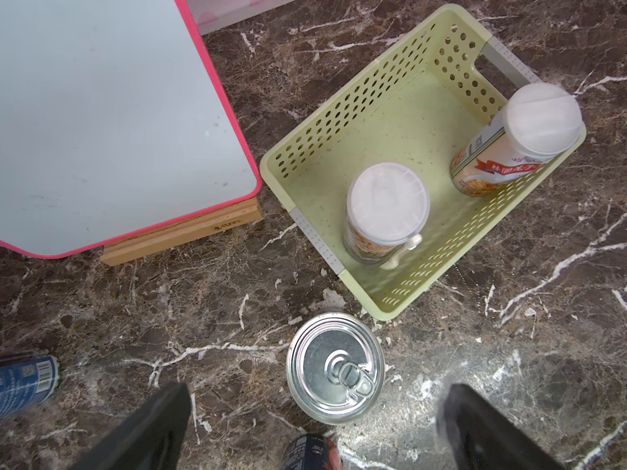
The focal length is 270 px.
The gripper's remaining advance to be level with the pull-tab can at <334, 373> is 4.0 in.
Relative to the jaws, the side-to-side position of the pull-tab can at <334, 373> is 0.6 in right.
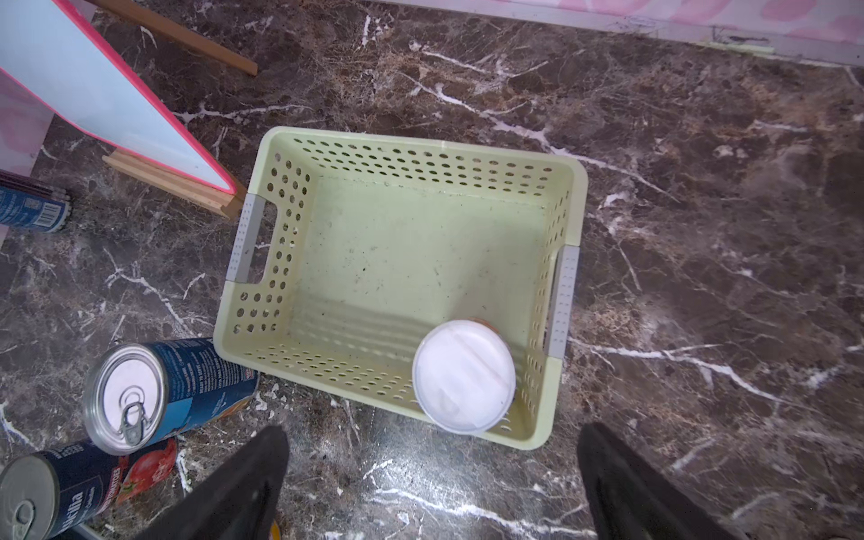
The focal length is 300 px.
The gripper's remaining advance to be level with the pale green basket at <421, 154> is 8.9 in.
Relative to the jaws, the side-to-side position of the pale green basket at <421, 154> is 0.3 in left.
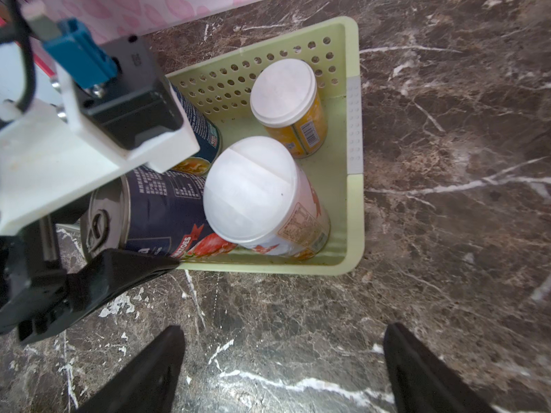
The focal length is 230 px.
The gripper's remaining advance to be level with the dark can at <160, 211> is 2.8 in.
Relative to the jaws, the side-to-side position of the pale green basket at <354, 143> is 2.0 in right.
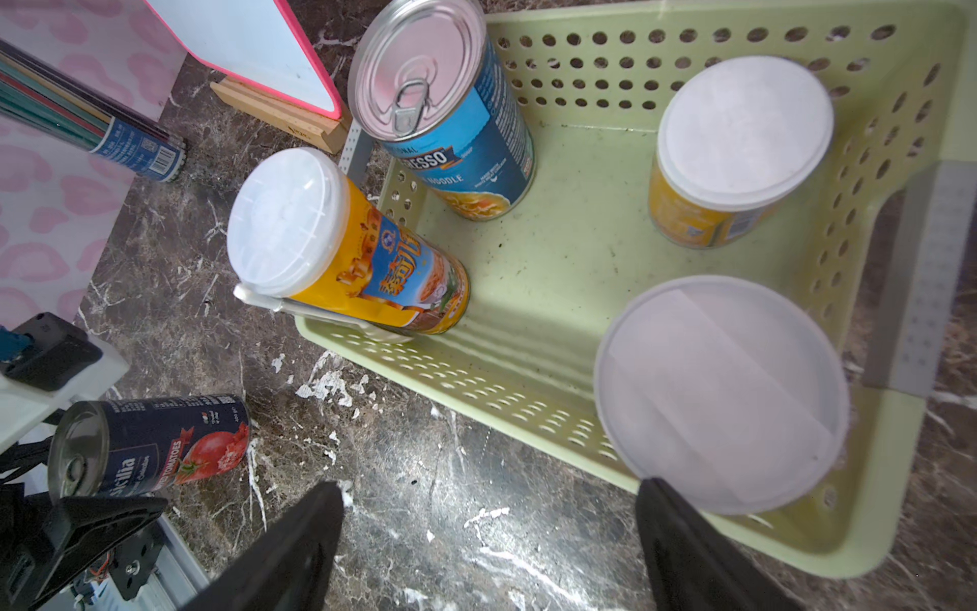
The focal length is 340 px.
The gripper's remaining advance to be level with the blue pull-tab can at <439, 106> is 5.4 in.
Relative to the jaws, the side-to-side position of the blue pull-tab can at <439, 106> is 1.0 in left.
